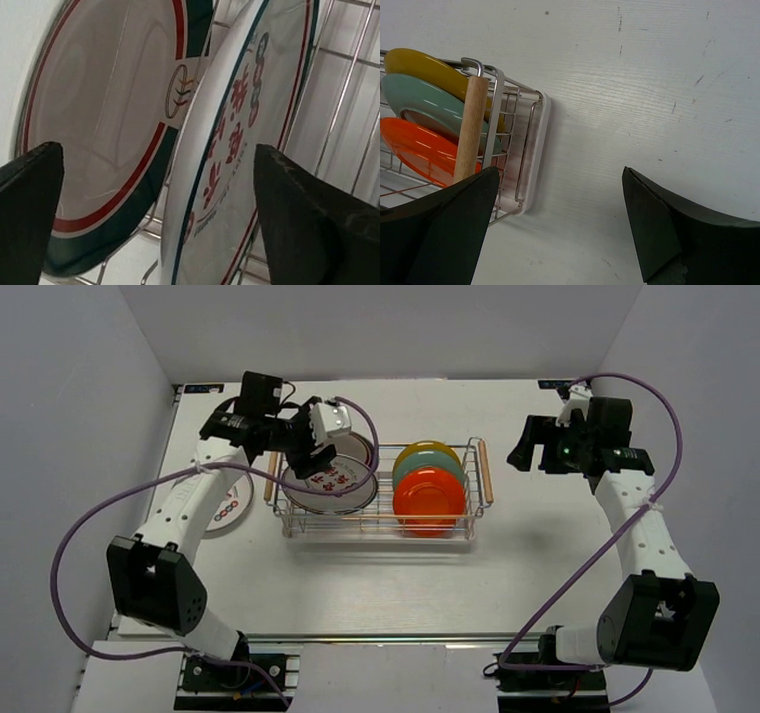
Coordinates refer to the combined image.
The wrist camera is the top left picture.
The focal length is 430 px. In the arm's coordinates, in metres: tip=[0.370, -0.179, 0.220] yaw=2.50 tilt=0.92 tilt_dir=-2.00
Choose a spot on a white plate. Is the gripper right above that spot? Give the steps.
White plate: pixel (239, 155)
Spot straight below the gripper: (235, 127)
Error right in the image ≈ 0.015 m
Error up in the image ≈ -0.012 m
Image right, in the arm's axes = (cos(yaw), sin(yaw)) = (cos(2.50), sin(2.50)) = (-0.801, 0.598)
Image up, in the arm's axes = (-sin(yaw), cos(yaw)) = (-0.598, -0.801)
Move = error right × image right + error up × image up = 0.015 × (-0.801, 0.598) + (-0.012) × (-0.598, -0.801) = (-0.005, 0.019) m
Target = tip + move = (0.370, -0.179) + (-0.005, 0.019) = (0.365, -0.160) m
Distance to move = √((-0.005)² + 0.019²) = 0.01965 m
Lined up (within 0.02 m)? 0.01965 < 0.02, so yes
